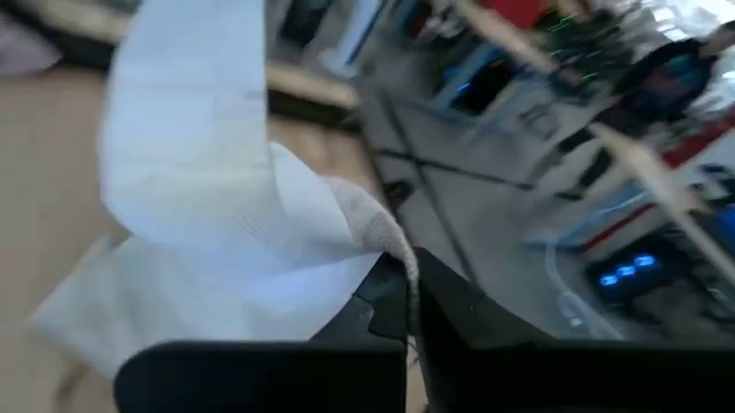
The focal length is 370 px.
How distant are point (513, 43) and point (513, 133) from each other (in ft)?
4.491

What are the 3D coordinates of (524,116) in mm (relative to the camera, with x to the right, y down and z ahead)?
(1807, -1050, 4285)

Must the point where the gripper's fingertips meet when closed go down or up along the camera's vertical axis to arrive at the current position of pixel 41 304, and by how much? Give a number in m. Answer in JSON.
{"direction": "down", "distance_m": 0.070}

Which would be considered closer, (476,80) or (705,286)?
(705,286)

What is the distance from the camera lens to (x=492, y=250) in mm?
2185

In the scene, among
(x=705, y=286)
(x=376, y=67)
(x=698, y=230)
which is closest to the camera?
(x=698, y=230)

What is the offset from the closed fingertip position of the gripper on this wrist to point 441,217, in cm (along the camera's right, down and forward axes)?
(41.3, 4.0, 203.2)

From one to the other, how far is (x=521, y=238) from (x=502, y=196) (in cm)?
37.2

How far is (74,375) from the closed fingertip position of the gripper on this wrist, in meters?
0.357

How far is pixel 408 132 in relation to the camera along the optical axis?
2.609 metres

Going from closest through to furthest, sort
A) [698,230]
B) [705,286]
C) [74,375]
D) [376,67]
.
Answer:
[74,375] → [698,230] → [705,286] → [376,67]

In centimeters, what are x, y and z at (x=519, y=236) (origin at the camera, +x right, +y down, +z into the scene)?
(100.5, 19.6, 245.8)

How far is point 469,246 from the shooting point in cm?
209.4

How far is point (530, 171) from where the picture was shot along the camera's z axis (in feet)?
10.881

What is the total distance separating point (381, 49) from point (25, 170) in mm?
3318

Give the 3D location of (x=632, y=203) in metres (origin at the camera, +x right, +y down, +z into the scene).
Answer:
(1.625, -0.022, 2.267)

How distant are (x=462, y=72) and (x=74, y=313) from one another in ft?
9.753

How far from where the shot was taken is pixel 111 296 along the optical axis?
0.351m

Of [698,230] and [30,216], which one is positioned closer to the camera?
[30,216]

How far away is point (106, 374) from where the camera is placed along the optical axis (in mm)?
327

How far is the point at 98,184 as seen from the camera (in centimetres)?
43.2

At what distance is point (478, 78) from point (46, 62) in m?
3.139

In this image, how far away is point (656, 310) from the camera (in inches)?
102.28

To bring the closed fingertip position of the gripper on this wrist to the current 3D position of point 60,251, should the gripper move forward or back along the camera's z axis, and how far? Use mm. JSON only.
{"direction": "forward", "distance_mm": 260}

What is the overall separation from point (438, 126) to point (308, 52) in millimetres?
1120

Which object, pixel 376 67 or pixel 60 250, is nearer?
pixel 60 250

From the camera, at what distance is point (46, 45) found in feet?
1.607
